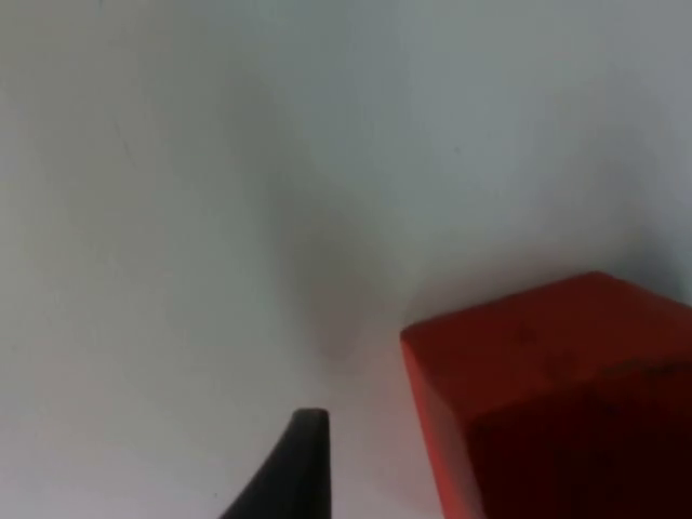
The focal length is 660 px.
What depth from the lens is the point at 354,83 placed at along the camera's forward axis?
0.430 feet

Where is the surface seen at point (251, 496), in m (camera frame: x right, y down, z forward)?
(-0.012, 0.029, 0.085)

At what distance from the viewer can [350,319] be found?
138 mm

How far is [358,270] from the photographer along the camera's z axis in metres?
0.137

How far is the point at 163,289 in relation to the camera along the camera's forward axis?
5.22 inches

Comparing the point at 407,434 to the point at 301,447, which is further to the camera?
the point at 407,434

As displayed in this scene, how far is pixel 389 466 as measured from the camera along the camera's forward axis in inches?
5.67

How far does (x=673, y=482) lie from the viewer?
0.331 ft

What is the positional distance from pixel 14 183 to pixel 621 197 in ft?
0.398

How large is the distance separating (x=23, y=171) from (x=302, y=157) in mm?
52

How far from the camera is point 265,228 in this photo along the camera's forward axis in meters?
0.133

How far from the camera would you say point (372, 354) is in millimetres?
140

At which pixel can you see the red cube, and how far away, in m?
(551,390), 0.098 m

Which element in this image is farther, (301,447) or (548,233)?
(548,233)

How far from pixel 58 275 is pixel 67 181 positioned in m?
0.018

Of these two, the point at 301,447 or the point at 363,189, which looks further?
the point at 363,189

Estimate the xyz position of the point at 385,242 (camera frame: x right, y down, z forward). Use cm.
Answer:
(0.7, -0.6, 13.6)
